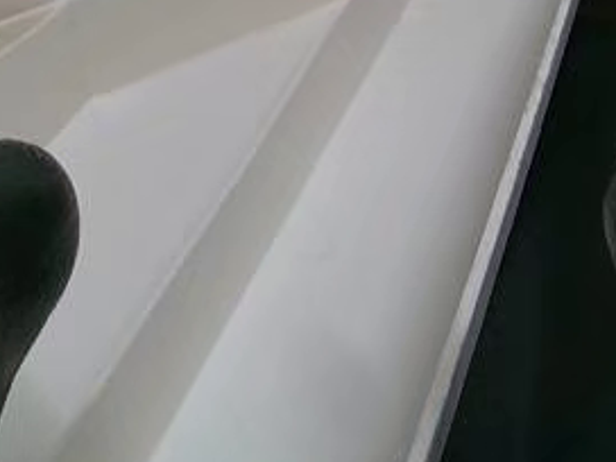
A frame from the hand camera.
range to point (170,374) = 170 mm
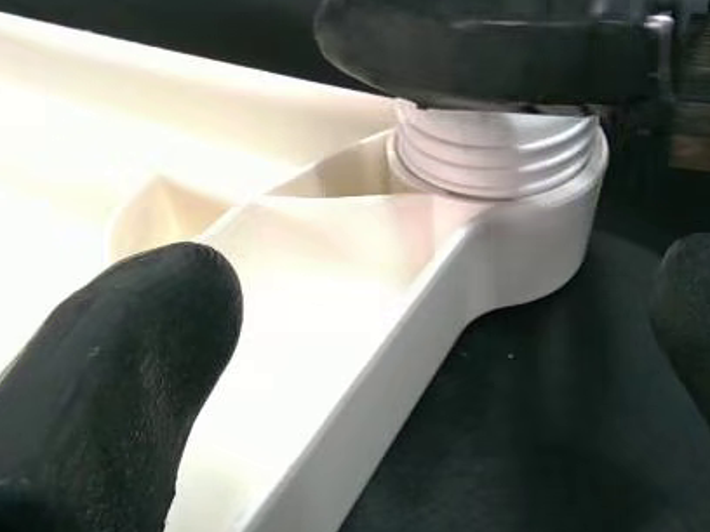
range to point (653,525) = 138 mm
